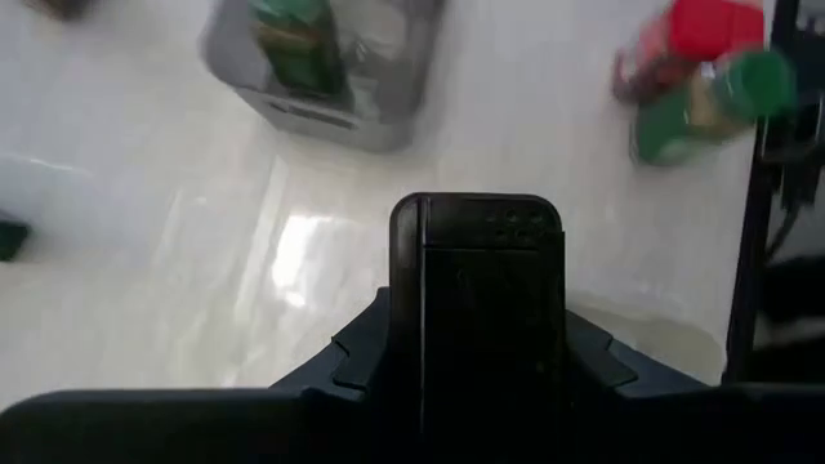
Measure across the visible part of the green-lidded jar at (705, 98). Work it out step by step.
Physical size ≈ 4.9 cm
Edges: (693, 74), (726, 139)
Apparent size = √((726 - 693)² + (139 - 74)²) = 73 px
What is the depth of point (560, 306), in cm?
7.4
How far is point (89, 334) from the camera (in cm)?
29.9
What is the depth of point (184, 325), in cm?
30.6
